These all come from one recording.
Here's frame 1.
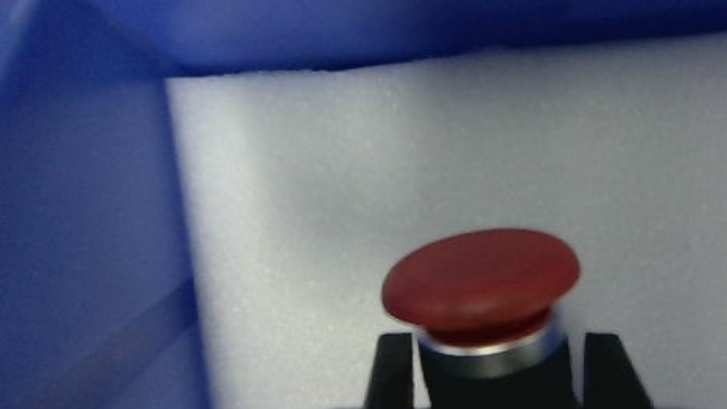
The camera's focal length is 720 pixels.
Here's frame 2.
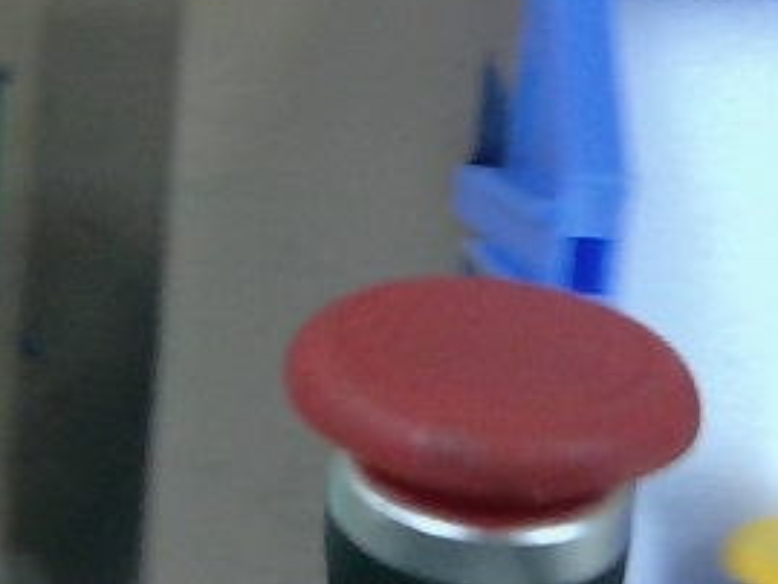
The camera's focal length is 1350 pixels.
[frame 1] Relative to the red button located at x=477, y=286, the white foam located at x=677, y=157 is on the right in the image.
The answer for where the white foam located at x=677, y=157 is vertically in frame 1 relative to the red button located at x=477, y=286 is up.
